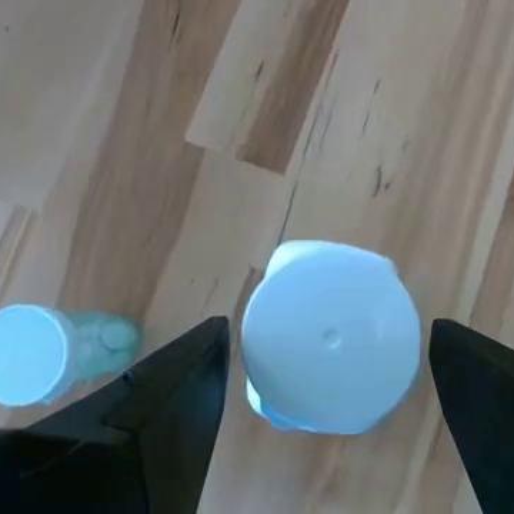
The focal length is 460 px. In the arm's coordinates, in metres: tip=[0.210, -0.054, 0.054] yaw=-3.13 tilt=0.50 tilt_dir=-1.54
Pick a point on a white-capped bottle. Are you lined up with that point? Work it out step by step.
White-capped bottle: pixel (329, 340)
Going straight down, the gripper lands at: (339, 341)
Gap right in the picture ≈ -0.004 m
Gap up in the picture ≈ 0.001 m
Picture right, in the arm's axes = (cos(yaw), sin(yaw)) = (cos(-3.13), sin(-3.13)) = (-1.000, -0.012)
Picture up, in the arm's axes = (-sin(yaw), cos(yaw)) = (0.012, -1.000)
Move = gap right × picture right + gap up × picture up = -0.004 × (-1.000, -0.012) + 0.001 × (0.012, -1.000) = (0.004, -0.001) m
New position = tip + move = (0.210, -0.054) + (0.004, -0.001) = (0.214, -0.055) m
Length of the move = √(0.004² + (-0.001)²) = 0.004 m
Lined up (within 0.02 m)? 0.004 < 0.02, so yes
